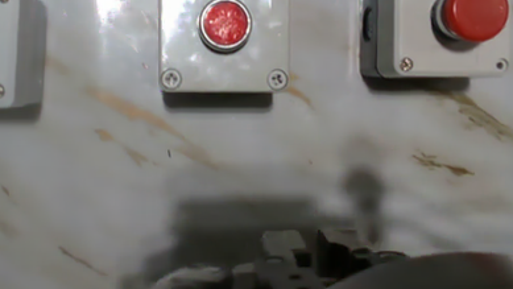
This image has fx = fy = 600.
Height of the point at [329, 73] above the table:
0.0 cm
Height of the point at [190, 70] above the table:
8.4 cm
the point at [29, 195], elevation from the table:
0.0 cm
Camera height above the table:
41.5 cm
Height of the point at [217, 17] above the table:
9.4 cm
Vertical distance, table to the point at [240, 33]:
9.4 cm
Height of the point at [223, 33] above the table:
9.5 cm
